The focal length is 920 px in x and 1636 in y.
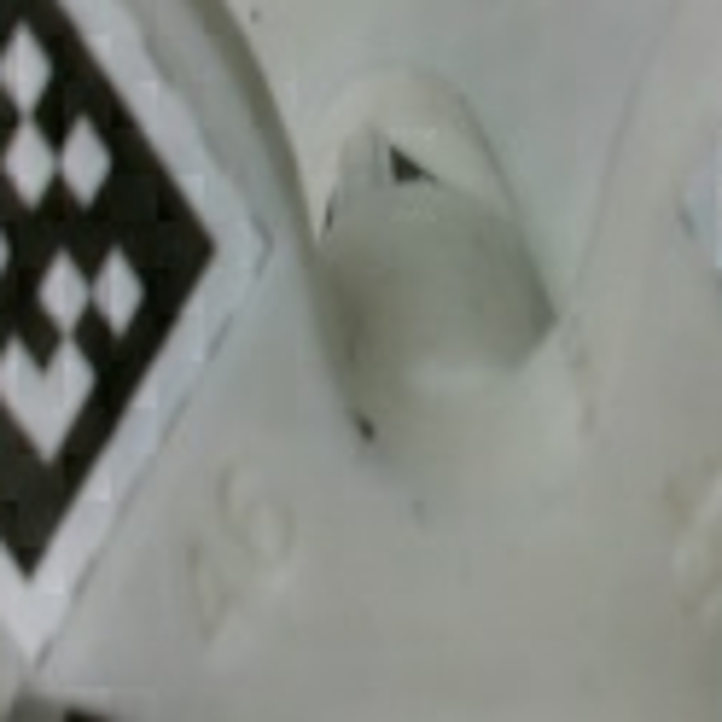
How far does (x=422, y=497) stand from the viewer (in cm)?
6.8

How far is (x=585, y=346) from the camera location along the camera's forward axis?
7.2 centimetres

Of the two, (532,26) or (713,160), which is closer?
(713,160)

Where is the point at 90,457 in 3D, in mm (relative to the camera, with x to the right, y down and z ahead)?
(-18, 4, 64)

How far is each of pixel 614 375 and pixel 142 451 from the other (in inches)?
1.32

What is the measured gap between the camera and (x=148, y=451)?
64mm

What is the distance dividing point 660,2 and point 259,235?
128mm

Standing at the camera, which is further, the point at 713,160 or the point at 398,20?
the point at 398,20

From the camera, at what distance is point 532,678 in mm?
71

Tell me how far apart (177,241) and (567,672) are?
34mm

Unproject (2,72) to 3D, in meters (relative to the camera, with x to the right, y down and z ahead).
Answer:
(-0.023, -0.010, 0.059)

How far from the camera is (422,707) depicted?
0.07m

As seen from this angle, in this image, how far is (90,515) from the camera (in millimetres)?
65

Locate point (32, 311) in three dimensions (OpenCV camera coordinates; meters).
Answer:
(-0.022, -0.002, 0.062)

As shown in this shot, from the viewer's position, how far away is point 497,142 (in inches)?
6.59

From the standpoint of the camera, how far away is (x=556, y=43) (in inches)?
6.59

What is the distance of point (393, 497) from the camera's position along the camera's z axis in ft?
0.22

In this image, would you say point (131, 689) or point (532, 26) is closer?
point (131, 689)
